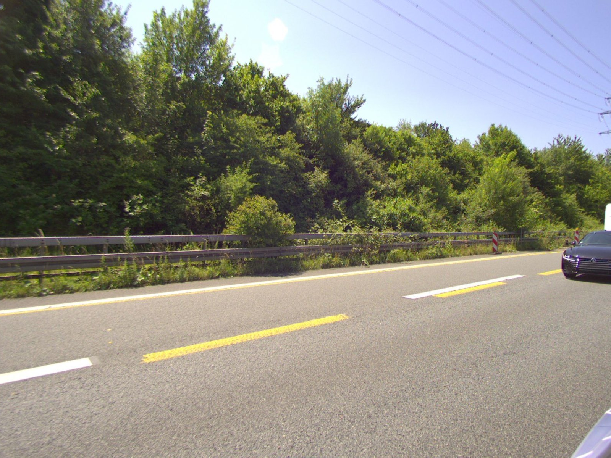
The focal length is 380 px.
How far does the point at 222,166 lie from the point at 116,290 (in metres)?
8.94

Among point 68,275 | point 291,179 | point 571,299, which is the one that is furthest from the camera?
point 291,179

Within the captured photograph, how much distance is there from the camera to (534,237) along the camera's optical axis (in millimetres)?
25207

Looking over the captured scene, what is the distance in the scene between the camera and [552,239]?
27.8 meters

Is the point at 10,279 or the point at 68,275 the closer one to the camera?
the point at 10,279

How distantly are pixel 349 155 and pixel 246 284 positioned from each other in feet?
40.7

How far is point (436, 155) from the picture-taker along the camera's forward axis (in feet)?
99.8

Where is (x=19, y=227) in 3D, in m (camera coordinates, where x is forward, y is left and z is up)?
(11.31, 8.39, 0.04)

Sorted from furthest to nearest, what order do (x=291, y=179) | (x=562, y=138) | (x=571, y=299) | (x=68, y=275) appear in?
1. (x=562, y=138)
2. (x=291, y=179)
3. (x=68, y=275)
4. (x=571, y=299)

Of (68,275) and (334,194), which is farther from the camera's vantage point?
(334,194)

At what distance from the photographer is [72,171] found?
1394 centimetres

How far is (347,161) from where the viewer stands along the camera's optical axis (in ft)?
67.1

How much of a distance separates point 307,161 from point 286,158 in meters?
1.46

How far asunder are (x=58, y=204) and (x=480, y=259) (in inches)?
644

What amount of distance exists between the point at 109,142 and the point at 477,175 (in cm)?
2824

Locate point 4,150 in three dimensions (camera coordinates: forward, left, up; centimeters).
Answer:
(1315, 1025, 257)

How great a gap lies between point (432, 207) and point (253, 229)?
1374 centimetres

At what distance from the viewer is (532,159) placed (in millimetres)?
41698

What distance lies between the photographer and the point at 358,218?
58.7ft

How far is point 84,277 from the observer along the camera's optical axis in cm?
925

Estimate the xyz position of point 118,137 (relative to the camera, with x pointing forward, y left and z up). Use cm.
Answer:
(1481, 721, 340)

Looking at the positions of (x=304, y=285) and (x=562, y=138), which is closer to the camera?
(x=304, y=285)

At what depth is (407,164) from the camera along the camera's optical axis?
23.8 meters
